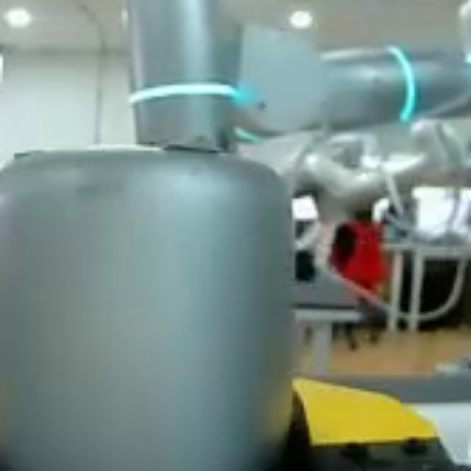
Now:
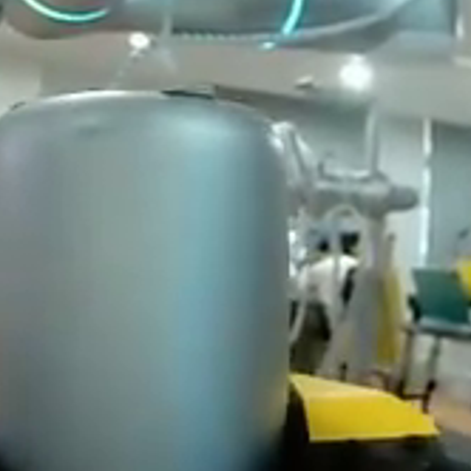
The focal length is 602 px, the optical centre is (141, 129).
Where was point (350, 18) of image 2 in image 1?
[452, 98]
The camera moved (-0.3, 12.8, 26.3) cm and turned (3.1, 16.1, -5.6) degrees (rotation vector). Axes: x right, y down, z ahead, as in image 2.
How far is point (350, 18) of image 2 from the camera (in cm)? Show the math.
Match in image 1: (452, 98)
Lens distortion: too large to triangulate
Depth ≈ 49.7 cm
